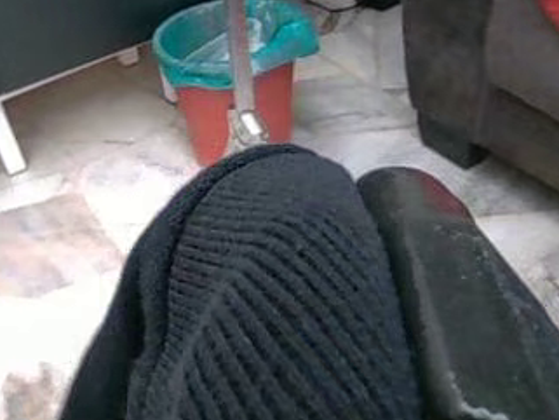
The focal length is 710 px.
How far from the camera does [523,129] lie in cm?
109.6

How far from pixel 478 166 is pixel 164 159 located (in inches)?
23.14

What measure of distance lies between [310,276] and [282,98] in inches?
47.31

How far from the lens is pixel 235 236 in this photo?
0.226ft

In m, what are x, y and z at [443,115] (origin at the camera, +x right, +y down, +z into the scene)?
(0.284, -0.164, 1.247)

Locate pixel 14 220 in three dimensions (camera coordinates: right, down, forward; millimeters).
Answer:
(-486, 19, 1265)

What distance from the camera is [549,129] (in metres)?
1.05

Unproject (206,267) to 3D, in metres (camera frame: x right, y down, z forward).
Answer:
(-0.007, 0.006, 0.070)

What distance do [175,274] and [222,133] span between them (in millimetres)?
1175

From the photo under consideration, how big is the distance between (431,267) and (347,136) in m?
1.33

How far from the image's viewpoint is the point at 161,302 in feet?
0.24

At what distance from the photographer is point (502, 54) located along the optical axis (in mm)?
1033

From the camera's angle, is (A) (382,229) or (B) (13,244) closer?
(A) (382,229)

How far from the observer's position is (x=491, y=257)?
78mm

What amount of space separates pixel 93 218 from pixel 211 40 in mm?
393

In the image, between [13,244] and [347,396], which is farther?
[13,244]

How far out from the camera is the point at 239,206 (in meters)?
0.07

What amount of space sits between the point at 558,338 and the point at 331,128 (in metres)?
1.35

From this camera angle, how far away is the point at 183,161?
4.474 ft

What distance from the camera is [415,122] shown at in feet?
4.61
